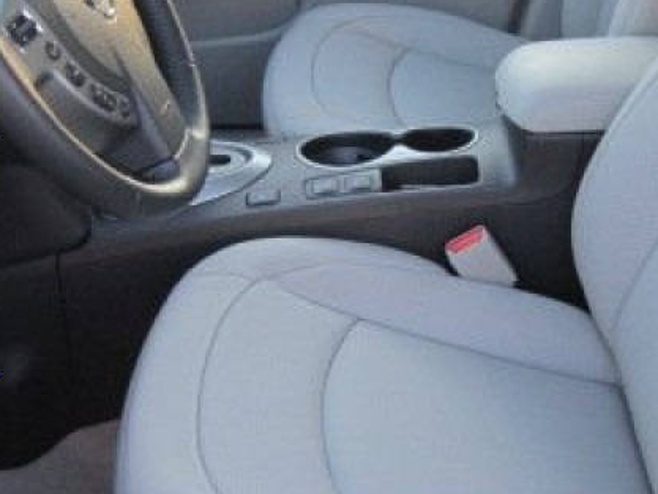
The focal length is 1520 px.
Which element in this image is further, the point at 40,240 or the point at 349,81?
the point at 349,81

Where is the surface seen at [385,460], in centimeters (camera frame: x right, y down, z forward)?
(5, 19, 133)

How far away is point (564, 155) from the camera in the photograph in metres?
1.74

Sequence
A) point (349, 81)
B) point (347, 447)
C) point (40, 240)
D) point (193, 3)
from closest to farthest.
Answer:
point (347, 447)
point (40, 240)
point (349, 81)
point (193, 3)

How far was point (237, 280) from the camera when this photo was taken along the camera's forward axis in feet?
5.13

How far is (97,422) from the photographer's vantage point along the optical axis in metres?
1.94

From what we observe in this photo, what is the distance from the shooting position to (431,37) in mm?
2430

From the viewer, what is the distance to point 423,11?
2.51m

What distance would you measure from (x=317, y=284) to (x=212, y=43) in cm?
118

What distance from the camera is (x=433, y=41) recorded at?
242 centimetres

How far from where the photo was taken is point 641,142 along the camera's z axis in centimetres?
147

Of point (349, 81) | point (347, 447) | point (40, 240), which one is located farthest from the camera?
point (349, 81)

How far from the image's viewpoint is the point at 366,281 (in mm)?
1586

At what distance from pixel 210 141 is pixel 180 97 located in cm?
10

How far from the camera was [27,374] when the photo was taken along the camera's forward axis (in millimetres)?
1854

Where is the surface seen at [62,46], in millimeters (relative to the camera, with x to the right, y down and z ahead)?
(-244, -185, 1418)

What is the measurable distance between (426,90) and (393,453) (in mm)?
1004

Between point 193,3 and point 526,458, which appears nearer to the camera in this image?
point 526,458

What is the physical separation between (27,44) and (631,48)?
0.75 m

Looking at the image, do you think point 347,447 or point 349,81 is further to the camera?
point 349,81

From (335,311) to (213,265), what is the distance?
0.14m

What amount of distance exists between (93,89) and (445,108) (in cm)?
85

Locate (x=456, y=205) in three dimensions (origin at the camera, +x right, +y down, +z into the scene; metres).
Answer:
(0.15, -0.05, 1.73)
